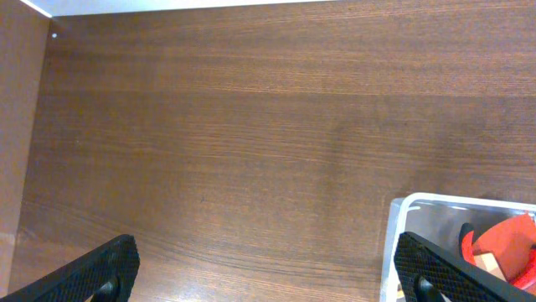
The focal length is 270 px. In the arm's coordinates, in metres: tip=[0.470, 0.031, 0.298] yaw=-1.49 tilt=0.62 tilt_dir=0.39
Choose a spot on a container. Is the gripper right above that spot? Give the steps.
Container: at (429, 214)
Spot straight below the gripper: (311, 202)
Offset right in the image ≈ 0.154 m
Offset up in the image ≈ -0.013 m
Image right, in the arm's axes = (cos(yaw), sin(yaw)) = (cos(-1.49), sin(-1.49)) = (0.081, -0.997)
Image up, in the arm's axes = (-sin(yaw), cos(yaw)) = (0.997, 0.081)
Move = offset right × image right + offset up × image up = 0.154 × (0.081, -0.997) + (-0.013) × (0.997, 0.081) = (0.000, -0.155) m
Target = tip + move = (0.470, 0.031) + (0.000, -0.155) = (0.470, -0.124) m
Length of the move = √(0.000² + (-0.155)²) = 0.155 m
Lined up (within 0.02 m)? 0.155 ≥ 0.02, so no
